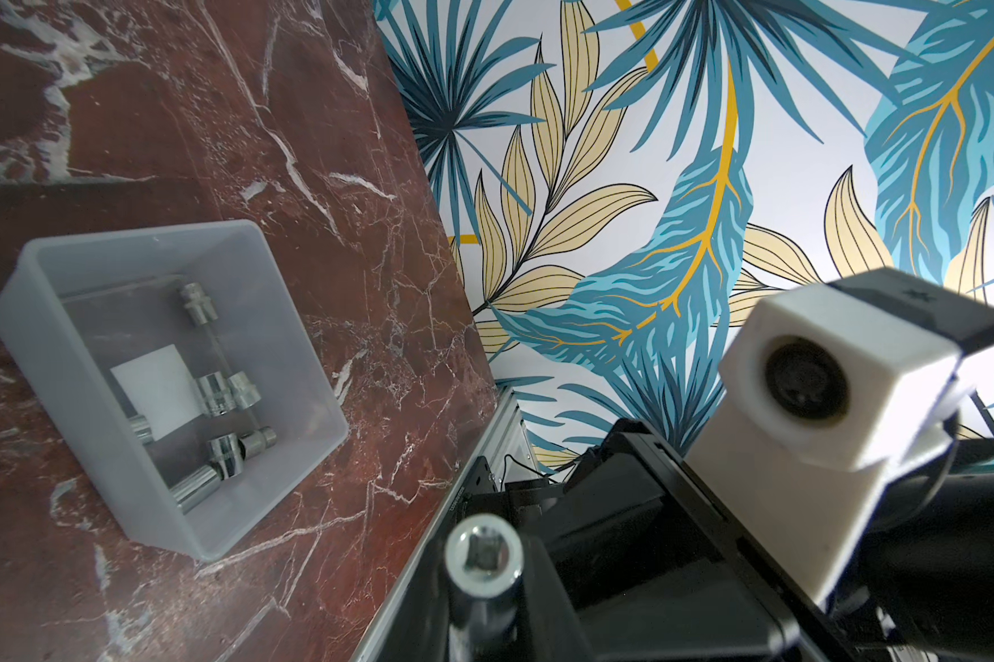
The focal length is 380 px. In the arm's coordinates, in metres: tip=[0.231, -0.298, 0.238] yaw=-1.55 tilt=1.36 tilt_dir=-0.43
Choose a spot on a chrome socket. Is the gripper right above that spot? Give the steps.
Chrome socket: at (483, 555)
Spot straight below the gripper: (49, 584)
Offset right in the image: about -0.012 m, ignoring height (the point only appears right of the landing spot because of the viewpoint)
Offset up in the image: about -0.002 m
Image right, in the arm's axes = (cos(yaw), sin(yaw)) = (cos(-1.55), sin(-1.55)) = (0.021, -1.000)
Image up, in the arm's axes = (-sin(yaw), cos(yaw)) = (1.000, 0.021)
Move = offset right * image right + offset up * image up = -0.012 * (0.021, -1.000) + (-0.002) * (1.000, 0.021) = (-0.002, 0.012) m
Target = tip + move = (0.231, -0.298) + (-0.002, 0.012) = (0.229, -0.286) m
Distance to move = sqrt((-0.002)^2 + 0.012^2) = 0.012 m
Lined up (within 0.02 m)? 0.012 < 0.02, so yes
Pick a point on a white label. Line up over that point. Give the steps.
White label: at (154, 378)
Spot straight below the gripper: (49, 584)
Offset right in the image: about -0.002 m
Offset up in the image: about 0.099 m
Image right, in the arm's axes = (cos(yaw), sin(yaw)) = (cos(-1.55), sin(-1.55)) = (0.021, -1.000)
Image up, in the arm's axes = (-sin(yaw), cos(yaw)) = (1.000, 0.021)
Move = offset right * image right + offset up * image up = -0.002 * (0.021, -1.000) + 0.099 * (1.000, 0.021) = (0.099, 0.004) m
Target = tip + move = (0.231, -0.298) + (0.099, 0.004) = (0.330, -0.294) m
Distance to move = sqrt(0.099^2 + 0.004^2) = 0.099 m
Already lined up (within 0.02 m)? 0.099 >= 0.02, so no
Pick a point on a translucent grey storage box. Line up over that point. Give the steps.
Translucent grey storage box: at (286, 329)
Spot straight below the gripper: (49, 584)
Offset right in the image: about 0.031 m
Offset up in the image: about 0.136 m
Image right, in the arm's axes = (cos(yaw), sin(yaw)) = (cos(-1.55), sin(-1.55)) = (0.021, -1.000)
Image up, in the arm's axes = (-sin(yaw), cos(yaw)) = (1.000, 0.021)
Move = offset right * image right + offset up * image up = 0.031 * (0.021, -1.000) + 0.136 * (1.000, 0.021) = (0.137, -0.028) m
Target = tip + move = (0.231, -0.298) + (0.137, -0.028) = (0.368, -0.326) m
Distance to move = sqrt(0.137^2 + (-0.028)^2) = 0.140 m
Already lined up (within 0.02 m)? 0.140 >= 0.02, so no
